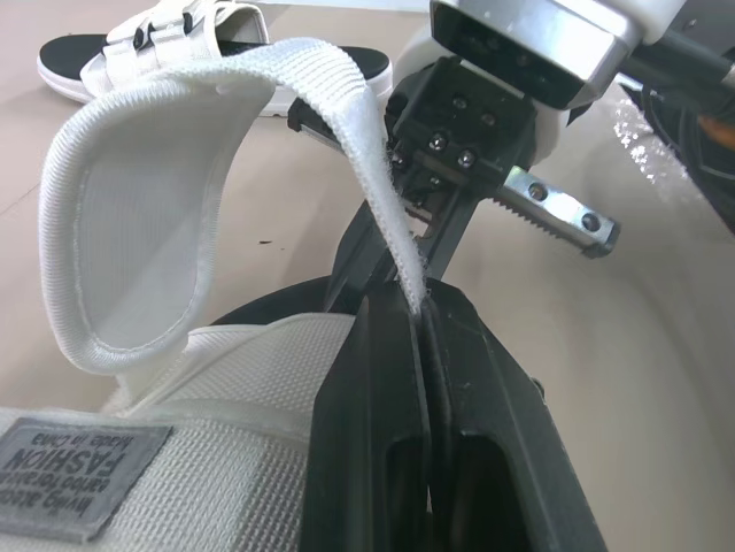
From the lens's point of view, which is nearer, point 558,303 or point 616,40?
point 616,40

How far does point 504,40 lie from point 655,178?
248mm

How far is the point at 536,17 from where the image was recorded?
0.298ft

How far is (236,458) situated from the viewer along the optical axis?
77 mm

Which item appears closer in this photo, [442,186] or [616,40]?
[616,40]

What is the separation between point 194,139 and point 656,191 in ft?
0.932

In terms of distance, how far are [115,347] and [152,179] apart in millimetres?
38

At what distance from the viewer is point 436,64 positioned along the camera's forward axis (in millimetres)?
130

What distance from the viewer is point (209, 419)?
85 mm

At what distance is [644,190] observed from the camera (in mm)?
277

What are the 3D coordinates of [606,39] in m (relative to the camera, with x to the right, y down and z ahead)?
(0.048, -0.048, 0.090)

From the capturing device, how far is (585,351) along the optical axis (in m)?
0.182

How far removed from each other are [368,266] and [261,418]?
62 millimetres

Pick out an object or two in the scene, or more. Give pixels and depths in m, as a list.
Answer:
- strap [161, 196]: 0.096 m

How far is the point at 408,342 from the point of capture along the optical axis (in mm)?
68

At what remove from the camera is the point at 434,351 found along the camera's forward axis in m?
0.067

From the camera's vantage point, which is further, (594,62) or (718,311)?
(718,311)

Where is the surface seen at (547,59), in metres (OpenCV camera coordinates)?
(0.037, -0.046, 0.094)
